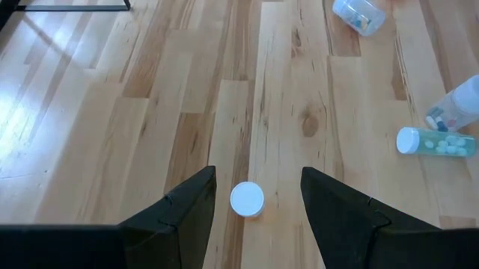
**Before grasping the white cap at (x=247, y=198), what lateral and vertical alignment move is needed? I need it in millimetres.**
6 left and 52 down

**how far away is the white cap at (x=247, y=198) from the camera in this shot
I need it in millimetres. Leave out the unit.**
185

